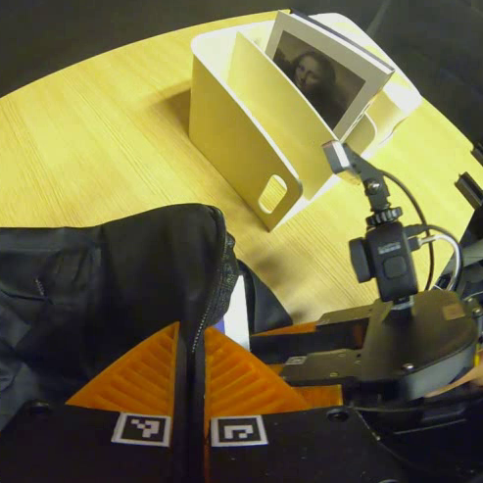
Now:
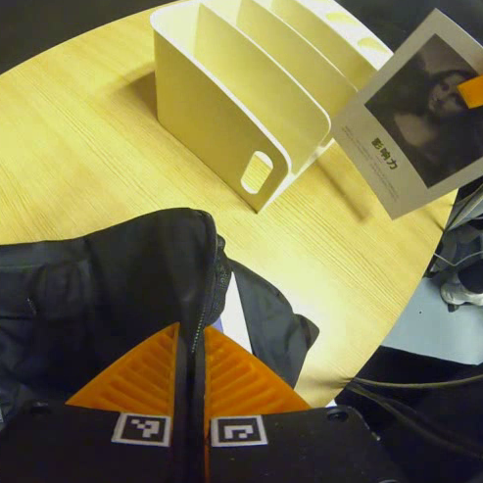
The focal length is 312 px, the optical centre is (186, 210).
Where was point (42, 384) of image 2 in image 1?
[42, 365]
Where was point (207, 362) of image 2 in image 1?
on the gripper
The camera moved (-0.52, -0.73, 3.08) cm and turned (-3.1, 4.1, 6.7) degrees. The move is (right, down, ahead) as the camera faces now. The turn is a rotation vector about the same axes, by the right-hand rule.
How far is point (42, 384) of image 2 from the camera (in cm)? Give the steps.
Same point in image 1: (42, 365)
Lens distortion: too large to triangulate
Depth by eye ≈ 24.6 cm
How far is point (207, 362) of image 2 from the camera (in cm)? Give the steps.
Same point in image 1: it moves with the camera, so can't triangulate
Depth by eye ≈ 10.6 cm
